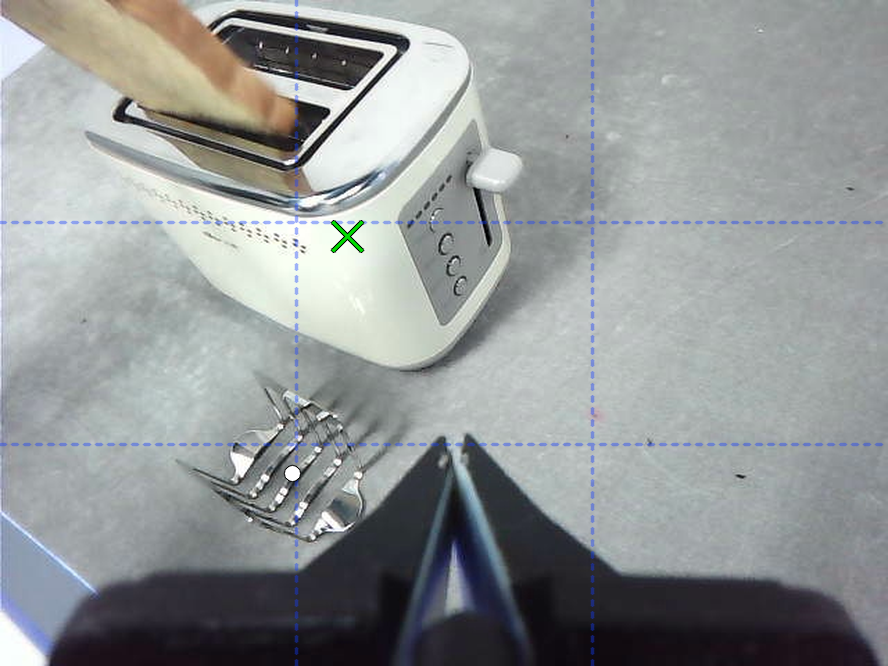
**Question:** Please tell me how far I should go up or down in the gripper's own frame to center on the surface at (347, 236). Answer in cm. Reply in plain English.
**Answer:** In the gripper frame, the vertical correction needed to align with the surface at (347, 236) is 0.1 centimetres up.

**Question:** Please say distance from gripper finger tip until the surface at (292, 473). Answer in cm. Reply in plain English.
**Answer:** Right now, the surface at (292, 473) is 32.9 centimetres from the gripper tips.

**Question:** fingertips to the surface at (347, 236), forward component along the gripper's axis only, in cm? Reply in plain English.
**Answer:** The along-axis distance from the fingertips to the surface at (347, 236) works out to 21.4 centimetres.

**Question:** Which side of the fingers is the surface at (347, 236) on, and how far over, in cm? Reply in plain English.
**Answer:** The lateral offset of the surface at (347, 236) from the gripper fingertips is 5.6 centimetres to the left.

